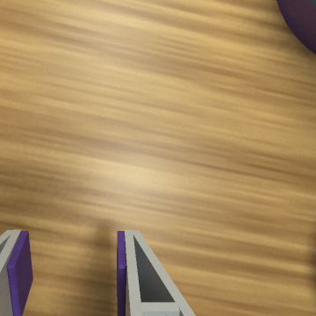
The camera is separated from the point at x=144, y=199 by 0.122m.
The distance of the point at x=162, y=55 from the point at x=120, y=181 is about 0.048m.
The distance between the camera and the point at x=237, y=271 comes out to 0.127m.
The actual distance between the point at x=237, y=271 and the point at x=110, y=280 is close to 0.045m.
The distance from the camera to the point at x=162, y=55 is 0.128m.
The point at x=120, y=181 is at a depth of 0.121m.
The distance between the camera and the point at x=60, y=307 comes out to 0.113m.
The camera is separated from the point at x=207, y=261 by 0.125m.
